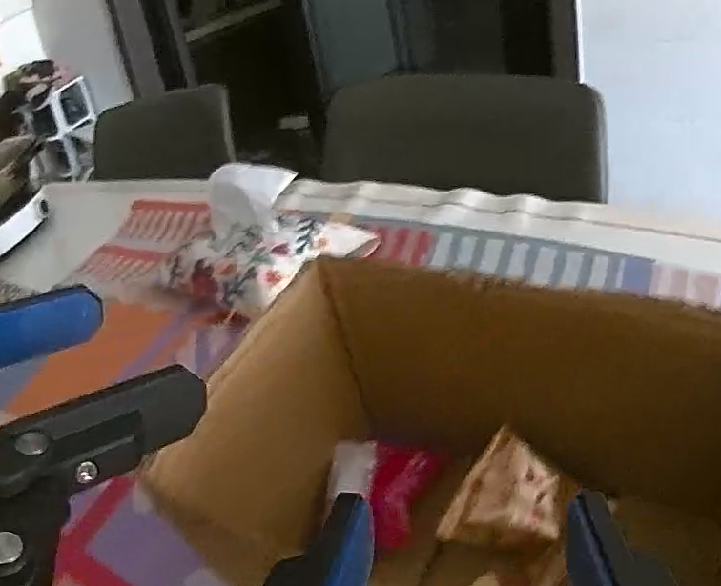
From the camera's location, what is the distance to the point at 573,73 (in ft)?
3.944

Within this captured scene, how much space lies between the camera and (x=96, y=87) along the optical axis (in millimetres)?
2031

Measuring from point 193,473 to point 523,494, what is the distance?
158mm

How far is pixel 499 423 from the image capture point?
11.65 inches

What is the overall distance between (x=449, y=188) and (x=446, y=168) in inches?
0.96

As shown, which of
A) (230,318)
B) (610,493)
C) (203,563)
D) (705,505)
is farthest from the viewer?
(230,318)

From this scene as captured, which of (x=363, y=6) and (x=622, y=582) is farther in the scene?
(x=363, y=6)

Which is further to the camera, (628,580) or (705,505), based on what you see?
(705,505)

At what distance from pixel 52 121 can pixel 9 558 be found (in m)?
2.294

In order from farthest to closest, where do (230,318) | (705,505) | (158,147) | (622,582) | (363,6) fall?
(363,6)
(158,147)
(230,318)
(705,505)
(622,582)

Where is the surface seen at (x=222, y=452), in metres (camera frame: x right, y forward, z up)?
(-0.061, 0.242, -0.066)

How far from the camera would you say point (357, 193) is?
687 mm

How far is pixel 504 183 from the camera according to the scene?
2.127 feet

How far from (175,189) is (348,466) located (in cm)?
67.9

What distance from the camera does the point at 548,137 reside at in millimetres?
615

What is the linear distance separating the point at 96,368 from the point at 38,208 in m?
0.509

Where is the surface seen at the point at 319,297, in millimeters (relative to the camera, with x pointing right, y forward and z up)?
(-21, 296, -2)

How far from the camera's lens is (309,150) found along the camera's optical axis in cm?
239.6

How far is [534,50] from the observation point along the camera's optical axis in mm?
1304

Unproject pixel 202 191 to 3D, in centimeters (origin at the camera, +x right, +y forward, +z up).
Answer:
(-22.8, 81.5, 14.5)

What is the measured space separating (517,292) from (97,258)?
2.155 ft

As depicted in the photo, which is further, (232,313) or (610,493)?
(232,313)

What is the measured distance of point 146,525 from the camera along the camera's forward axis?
0.367 meters
